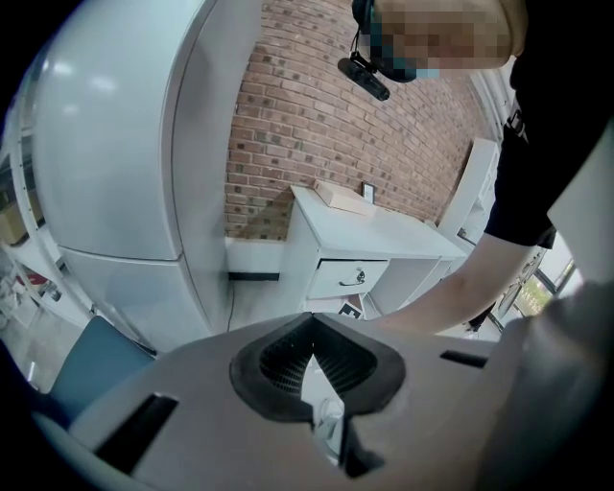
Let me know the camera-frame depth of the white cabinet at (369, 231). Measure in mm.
516 mm
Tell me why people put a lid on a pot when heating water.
A lid keeps the heat in, so the water boils sooner.
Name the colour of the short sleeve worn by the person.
Black
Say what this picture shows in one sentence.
It shows a fisheye view of a person in a dark top reaching down near a white desk with drawers, in front of a brick wall.
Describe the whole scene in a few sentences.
A wide-angle view shows a room with a brick wall, a tall glossy pale unit on the left and a white desk with drawers in the middle. A person in a dark top leans in from the right, with one arm reaching down. Part of a grey device with a black-rimmed opening fills the bottom of the view.
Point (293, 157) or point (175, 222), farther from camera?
point (293, 157)
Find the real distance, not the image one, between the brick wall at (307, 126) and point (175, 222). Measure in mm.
748 mm
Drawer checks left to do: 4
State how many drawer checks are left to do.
There are 4 drawer checks left to do.
